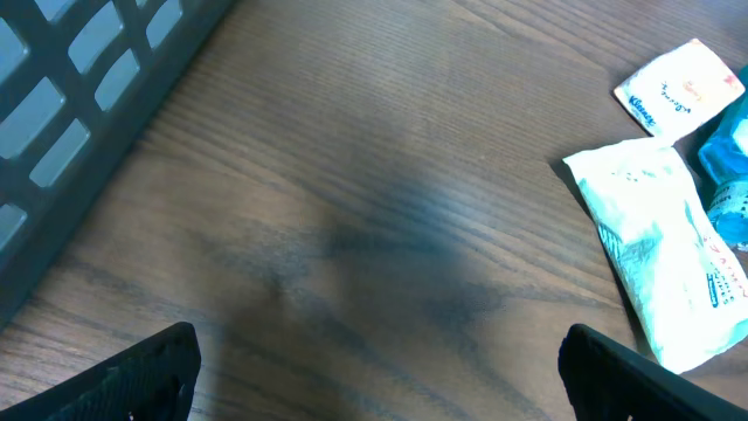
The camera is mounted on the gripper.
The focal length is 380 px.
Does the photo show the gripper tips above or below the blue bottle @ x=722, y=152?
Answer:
below
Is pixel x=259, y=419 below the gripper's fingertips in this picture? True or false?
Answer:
true
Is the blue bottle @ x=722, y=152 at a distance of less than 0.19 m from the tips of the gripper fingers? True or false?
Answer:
false
